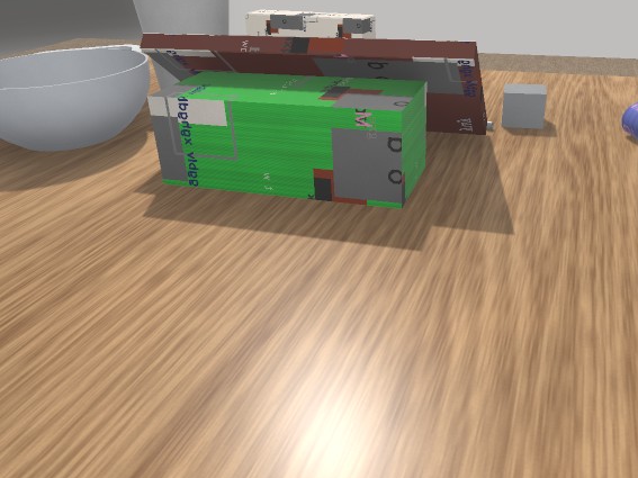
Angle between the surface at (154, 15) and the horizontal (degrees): 83 deg
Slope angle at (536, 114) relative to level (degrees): 90 deg
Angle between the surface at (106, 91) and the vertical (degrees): 6 deg
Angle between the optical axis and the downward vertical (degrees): 62 deg
